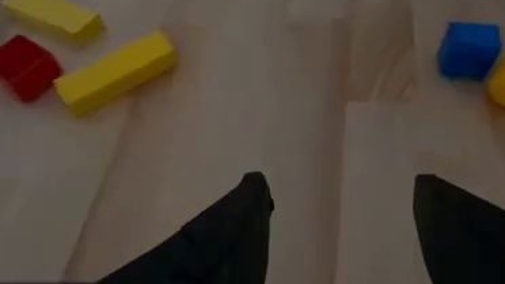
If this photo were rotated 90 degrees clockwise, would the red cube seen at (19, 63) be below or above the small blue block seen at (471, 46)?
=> above
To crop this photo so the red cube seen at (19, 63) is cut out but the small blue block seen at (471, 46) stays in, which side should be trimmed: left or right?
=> left
